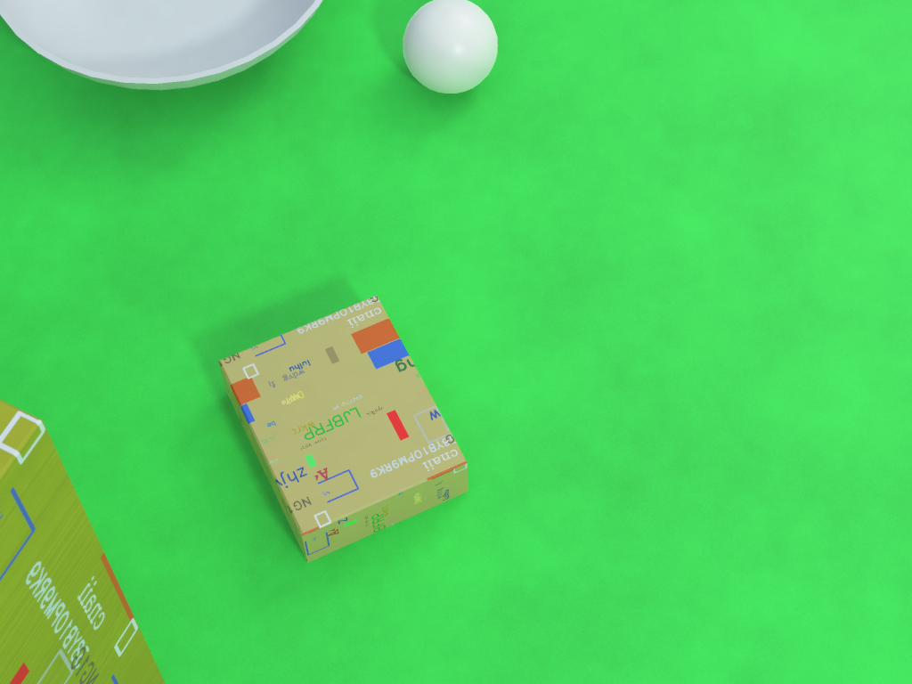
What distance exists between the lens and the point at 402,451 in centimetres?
70.2

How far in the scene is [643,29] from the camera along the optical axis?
2.753 ft

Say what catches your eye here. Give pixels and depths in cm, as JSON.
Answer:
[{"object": "box", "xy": [344, 427], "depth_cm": 70.7}]

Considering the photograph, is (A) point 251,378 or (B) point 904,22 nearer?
(A) point 251,378

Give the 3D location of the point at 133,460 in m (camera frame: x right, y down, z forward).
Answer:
(-0.131, 0.048, 0.732)

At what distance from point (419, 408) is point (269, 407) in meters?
0.060

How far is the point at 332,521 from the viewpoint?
27.07 inches

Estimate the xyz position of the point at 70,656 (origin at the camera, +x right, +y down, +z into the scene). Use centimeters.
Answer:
(-12.4, 10.1, 57.8)

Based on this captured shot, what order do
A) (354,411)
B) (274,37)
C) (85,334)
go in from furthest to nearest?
(274,37)
(85,334)
(354,411)

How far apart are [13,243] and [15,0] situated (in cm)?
11.7

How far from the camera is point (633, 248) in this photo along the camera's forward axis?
2.556 ft

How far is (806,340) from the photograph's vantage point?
75.5cm

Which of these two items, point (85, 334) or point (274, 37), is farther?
point (274, 37)

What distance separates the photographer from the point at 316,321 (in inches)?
28.78

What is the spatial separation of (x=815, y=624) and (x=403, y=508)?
16.5 cm

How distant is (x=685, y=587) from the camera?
70.1cm

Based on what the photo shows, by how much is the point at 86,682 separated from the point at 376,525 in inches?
5.82

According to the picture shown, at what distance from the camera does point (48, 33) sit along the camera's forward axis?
2.690 feet
